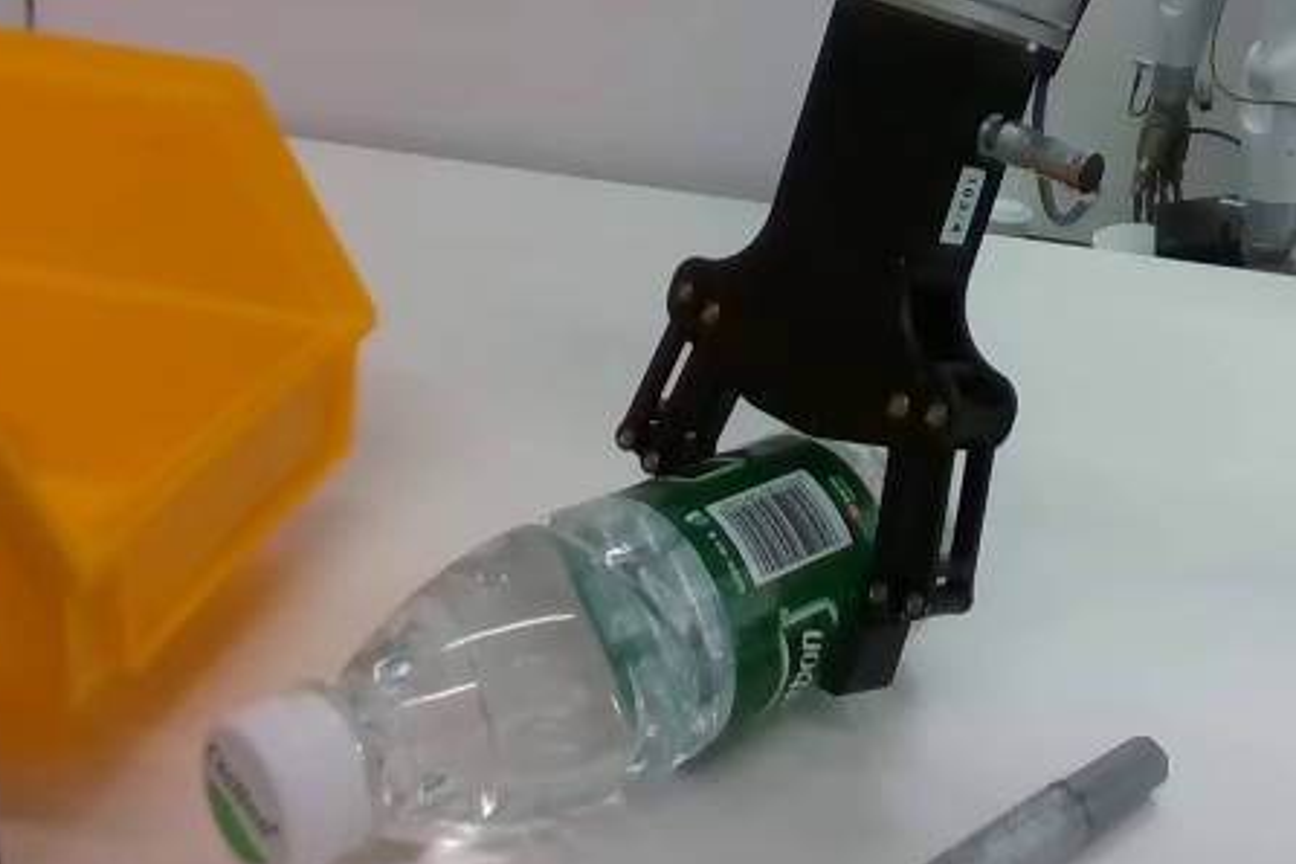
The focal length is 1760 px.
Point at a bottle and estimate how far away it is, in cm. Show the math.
Position in the image: (595, 645)
Endpoints: (507, 531), (609, 797)
Size in pixels = √((609 - 507)² + (797 - 531)²) = 285 px
True size ≈ 5.7 cm
Depth = focal length × true size / size in pixels = 1760 × 5.7 / 285 = 35.2 cm
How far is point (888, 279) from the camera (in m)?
0.377
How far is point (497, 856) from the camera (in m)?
0.361
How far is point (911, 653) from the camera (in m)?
0.450
